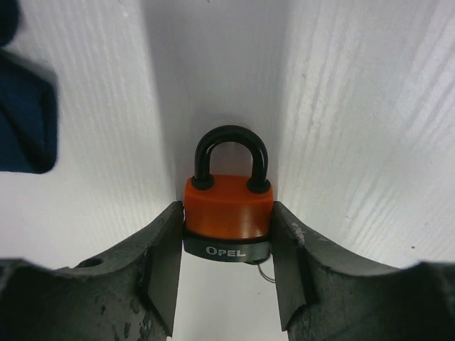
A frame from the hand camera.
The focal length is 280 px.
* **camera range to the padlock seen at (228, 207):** 11.9 centimeters
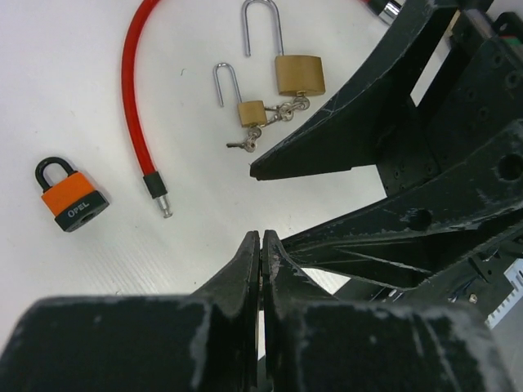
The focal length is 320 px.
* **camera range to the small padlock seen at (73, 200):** 29.7 centimeters
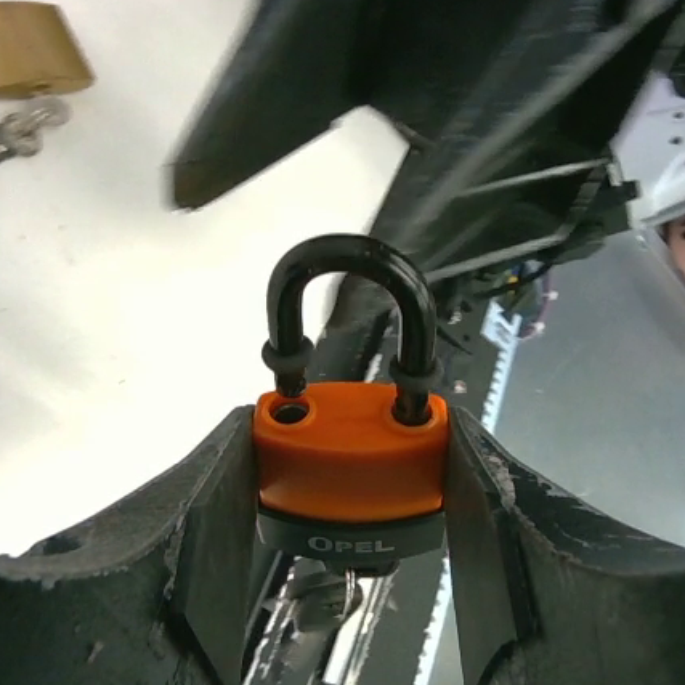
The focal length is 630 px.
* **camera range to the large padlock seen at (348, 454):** 12.3 centimeters
